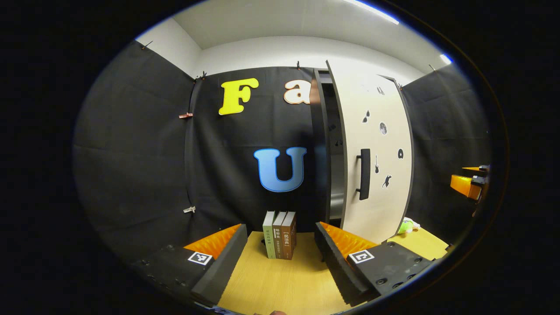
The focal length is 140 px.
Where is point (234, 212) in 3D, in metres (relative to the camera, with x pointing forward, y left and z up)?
(0.869, 0.313, -0.423)

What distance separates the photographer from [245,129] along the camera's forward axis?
2.884 feet

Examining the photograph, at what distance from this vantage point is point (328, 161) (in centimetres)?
44.8

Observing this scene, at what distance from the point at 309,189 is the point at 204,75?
132.9 cm

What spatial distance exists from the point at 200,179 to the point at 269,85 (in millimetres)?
883

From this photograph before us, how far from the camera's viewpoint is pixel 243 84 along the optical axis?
874 millimetres

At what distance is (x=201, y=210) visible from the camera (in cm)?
79.0

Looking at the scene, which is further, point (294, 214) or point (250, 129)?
point (250, 129)

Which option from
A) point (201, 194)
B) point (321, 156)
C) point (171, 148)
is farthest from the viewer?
point (201, 194)

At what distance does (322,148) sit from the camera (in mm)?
509

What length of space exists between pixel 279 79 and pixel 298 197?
966 millimetres

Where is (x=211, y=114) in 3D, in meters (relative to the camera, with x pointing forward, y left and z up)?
(0.847, 0.477, 0.353)

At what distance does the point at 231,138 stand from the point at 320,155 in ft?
1.930

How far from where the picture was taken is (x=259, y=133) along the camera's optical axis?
88.6cm

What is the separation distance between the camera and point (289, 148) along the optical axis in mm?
891

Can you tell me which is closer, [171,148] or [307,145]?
[171,148]

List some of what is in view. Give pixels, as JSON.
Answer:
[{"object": "wooden table", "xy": [284, 284]}, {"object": "small green toy", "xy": [404, 227]}]

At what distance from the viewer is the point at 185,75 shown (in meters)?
0.681
